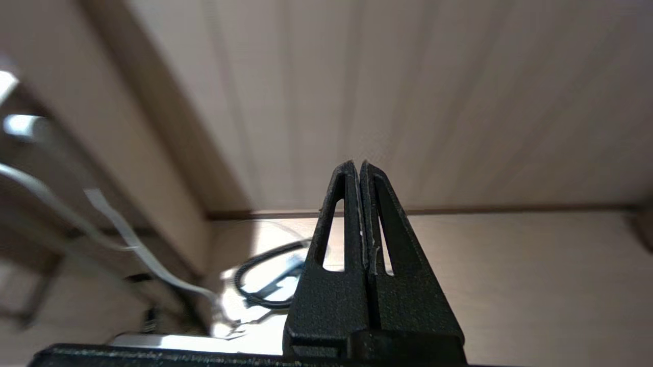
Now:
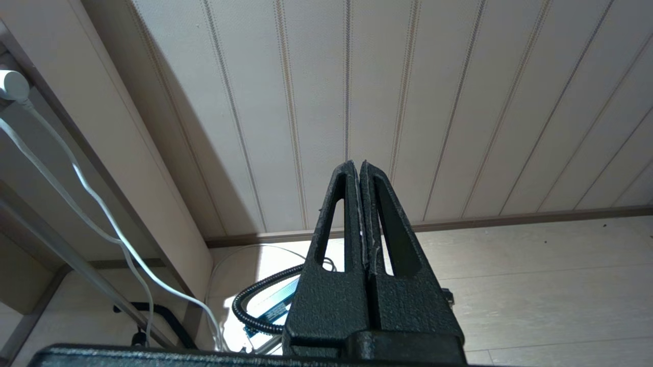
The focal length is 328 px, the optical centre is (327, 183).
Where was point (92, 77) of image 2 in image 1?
[99, 90]
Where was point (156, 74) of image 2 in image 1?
[159, 74]
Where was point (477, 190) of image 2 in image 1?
[463, 186]
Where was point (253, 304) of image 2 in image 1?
[250, 277]
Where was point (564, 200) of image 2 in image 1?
[541, 198]
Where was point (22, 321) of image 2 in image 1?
[39, 281]
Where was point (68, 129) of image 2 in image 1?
[83, 152]
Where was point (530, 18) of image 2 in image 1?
[535, 54]
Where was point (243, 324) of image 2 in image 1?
[241, 298]
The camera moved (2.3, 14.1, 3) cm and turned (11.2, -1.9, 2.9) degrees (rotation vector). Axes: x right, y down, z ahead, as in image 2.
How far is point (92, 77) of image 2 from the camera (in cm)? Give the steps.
Same point in image 1: (99, 90)
Lens distortion: small
Corrected for the turn = (99, 90) rotated by (-11.2, 1.9, -2.9) degrees = (119, 168)
Parallax in y = 168 − 77 = 91 px
Pixels from centre = 168 − 183 = -15 px
Depth = (focal length × move down − pixels from centre × move ahead) / parallax = (328 × 14.1 − (-15) × 3) / 91 = (4624.8 − (-45)) / 91 = 4669.8 / 91 = 51.3 cm
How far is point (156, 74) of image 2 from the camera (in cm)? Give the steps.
Same point in image 1: (159, 74)
Lens distortion: small
Corrected for the turn = (159, 74) rotated by (-11.2, 1.9, -2.9) degrees = (176, 151)
Parallax in y = 151 − 74 = 77 px
Pixels from centre = 151 − 183 = -32 px
Depth = (focal length × move down − pixels from centre × move ahead) / parallax = (328 × 14.1 − (-32) × 3) / 77 = (4624.8 − (-96)) / 77 = 4720.8 / 77 = 61.3 cm
